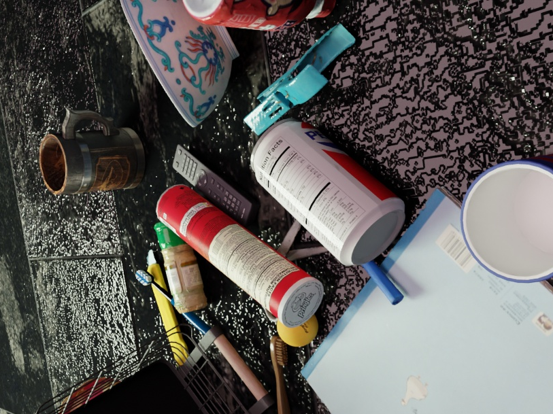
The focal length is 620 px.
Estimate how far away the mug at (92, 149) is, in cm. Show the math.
Edges: (39, 151), (144, 151)
Real span parallel to the image plane ~ 13.2 cm
Span in the image = 144 - 39 = 105 px
Distance = focal length * real span / span in the image = 620 * 13.2 / 105 = 77.9 cm
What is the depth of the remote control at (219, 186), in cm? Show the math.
Edges: (174, 156), (254, 220)
Real span parallel to the image plane ~ 11.3 cm
Span in the image = sqrt((254 - 174)**2 + (220 - 156)**2) = 102 px
Distance = focal length * real span / span in the image = 620 * 11.3 / 102 = 68.7 cm
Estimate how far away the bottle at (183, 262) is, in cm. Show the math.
Edges: (160, 221), (183, 313)
Real span parallel to the image plane ~ 11.2 cm
Span in the image = sqrt((183 - 160)**2 + (313 - 221)**2) = 95 px
Distance = focal length * real span / span in the image = 620 * 11.2 / 95 = 73.1 cm
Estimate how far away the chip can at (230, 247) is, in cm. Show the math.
Edges: (158, 199), (315, 312)
Real span parallel to the image plane ~ 19.7 cm
Span in the image = sqrt((315 - 158)**2 + (312 - 199)**2) = 193 px
Distance = focal length * real span / span in the image = 620 * 19.7 / 193 = 63.3 cm
